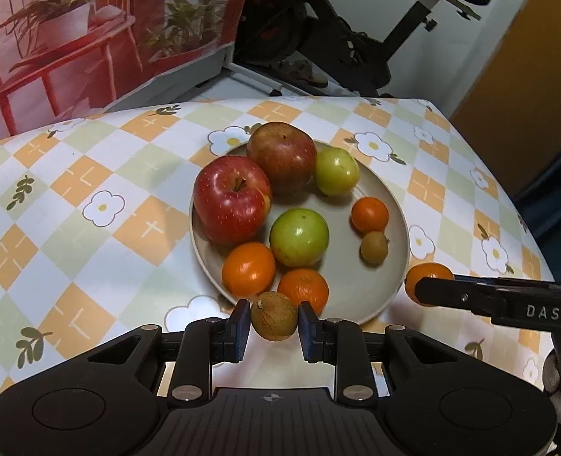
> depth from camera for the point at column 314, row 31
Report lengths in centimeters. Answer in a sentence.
The z-distance from the camera to the point at column 314, row 31 is 97.9 centimeters.
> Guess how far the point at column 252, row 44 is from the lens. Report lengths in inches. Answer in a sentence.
Along the camera's viewing axis, the point at column 252, row 44 is 44.1 inches out.
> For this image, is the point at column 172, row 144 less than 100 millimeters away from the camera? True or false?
False
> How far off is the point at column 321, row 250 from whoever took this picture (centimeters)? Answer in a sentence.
The point at column 321, row 250 has a depth from the camera of 22.0 centimeters.
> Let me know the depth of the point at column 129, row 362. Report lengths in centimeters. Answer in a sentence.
The range from the camera to the point at column 129, row 362 is 6.5 centimeters.
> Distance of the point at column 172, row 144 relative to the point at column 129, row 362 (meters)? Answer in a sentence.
The vector from the point at column 129, row 362 to the point at column 172, row 144 has a length of 0.276 meters.
